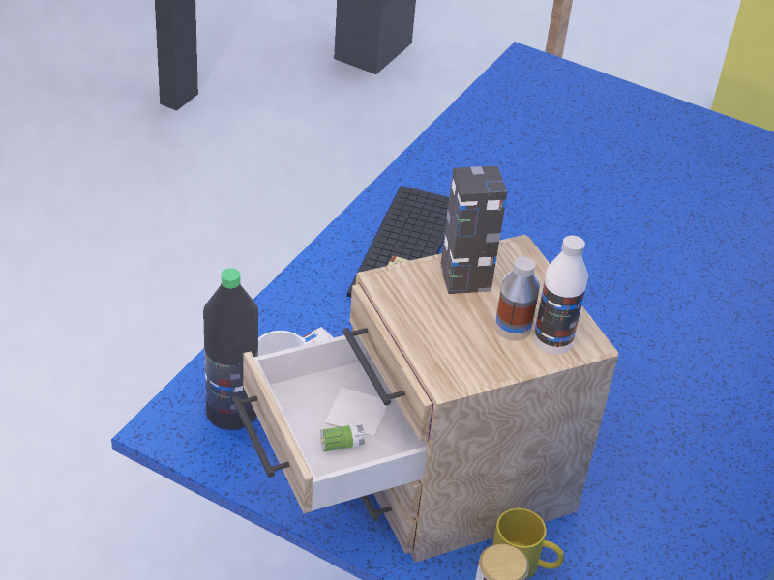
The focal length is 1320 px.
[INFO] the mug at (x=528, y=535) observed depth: 2.1 meters
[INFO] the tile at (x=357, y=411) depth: 2.0 meters
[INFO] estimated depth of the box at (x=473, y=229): 1.9 meters
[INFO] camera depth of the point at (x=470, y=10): 5.0 meters
